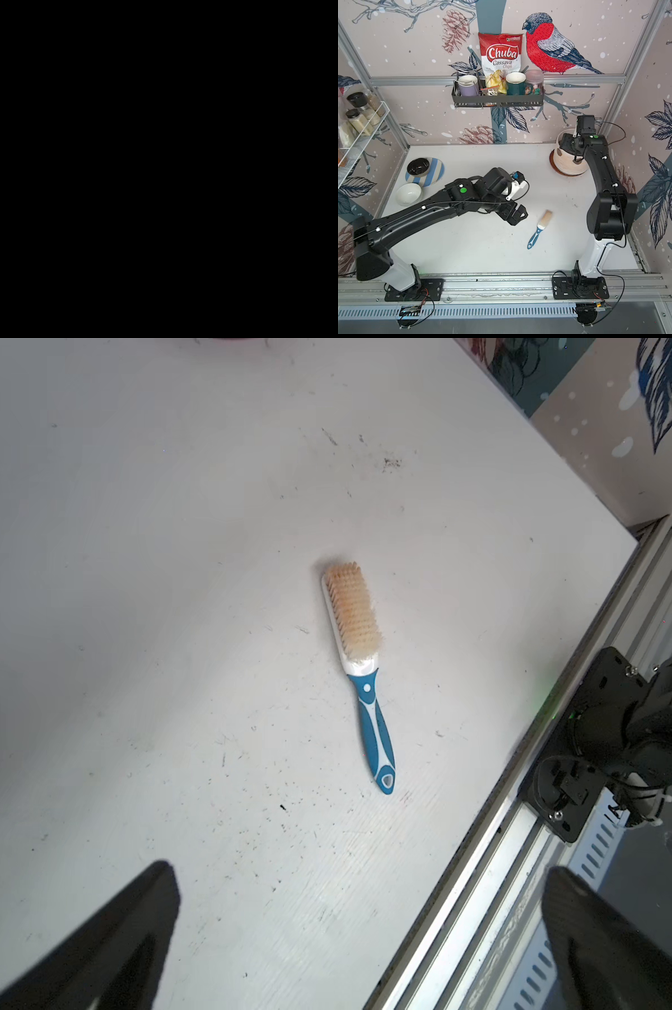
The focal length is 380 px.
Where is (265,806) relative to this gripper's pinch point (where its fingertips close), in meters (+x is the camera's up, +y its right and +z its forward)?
(-0.051, -0.063, 0.217)

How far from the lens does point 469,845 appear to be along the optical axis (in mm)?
342

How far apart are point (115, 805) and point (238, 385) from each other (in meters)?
0.366

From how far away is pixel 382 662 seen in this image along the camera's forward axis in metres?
0.353

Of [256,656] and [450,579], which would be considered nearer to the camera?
[256,656]

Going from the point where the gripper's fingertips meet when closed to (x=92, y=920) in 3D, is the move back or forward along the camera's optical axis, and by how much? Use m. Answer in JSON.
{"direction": "back", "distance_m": 0.019}

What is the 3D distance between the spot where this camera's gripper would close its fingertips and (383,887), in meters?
0.258

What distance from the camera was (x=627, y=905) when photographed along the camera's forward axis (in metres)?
0.360

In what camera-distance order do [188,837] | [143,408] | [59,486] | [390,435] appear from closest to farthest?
[188,837] → [59,486] → [143,408] → [390,435]

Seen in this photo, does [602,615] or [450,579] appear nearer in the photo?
[450,579]

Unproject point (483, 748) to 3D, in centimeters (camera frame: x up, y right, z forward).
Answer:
(-6.8, 14.5, 36.0)

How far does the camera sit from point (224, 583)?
334 mm

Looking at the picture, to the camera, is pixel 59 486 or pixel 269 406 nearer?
pixel 59 486

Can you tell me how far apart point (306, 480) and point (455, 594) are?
0.182 m

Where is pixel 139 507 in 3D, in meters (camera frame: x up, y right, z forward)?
(0.133, -0.165, 0.330)

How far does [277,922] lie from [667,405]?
63.4 cm

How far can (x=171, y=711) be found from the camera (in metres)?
0.309

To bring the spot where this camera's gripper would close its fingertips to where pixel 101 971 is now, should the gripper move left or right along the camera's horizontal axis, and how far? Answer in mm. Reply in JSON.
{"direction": "left", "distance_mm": 49}

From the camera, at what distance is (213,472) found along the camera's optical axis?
1.143 feet

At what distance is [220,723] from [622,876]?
0.415 meters

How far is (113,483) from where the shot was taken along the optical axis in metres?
0.329

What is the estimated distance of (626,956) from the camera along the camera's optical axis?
0.066m

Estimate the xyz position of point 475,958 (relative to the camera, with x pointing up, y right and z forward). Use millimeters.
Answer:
(-231, 122, 325)

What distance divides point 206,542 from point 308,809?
0.232 metres

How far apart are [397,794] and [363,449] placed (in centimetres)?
32.4

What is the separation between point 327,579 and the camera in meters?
0.336

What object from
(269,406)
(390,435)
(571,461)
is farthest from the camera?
(571,461)
